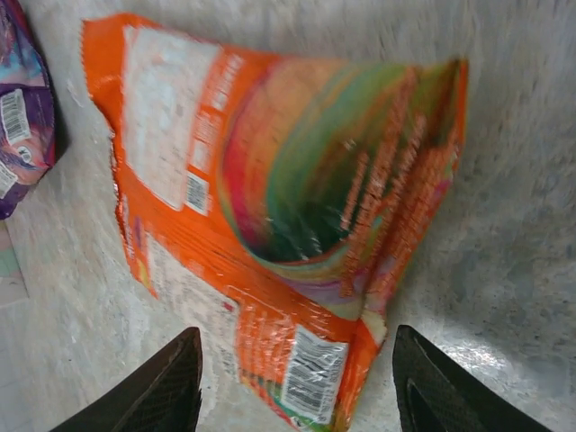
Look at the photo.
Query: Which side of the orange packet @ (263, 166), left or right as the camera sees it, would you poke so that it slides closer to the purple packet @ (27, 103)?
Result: right
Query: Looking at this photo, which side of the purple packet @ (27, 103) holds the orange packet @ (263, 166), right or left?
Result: right
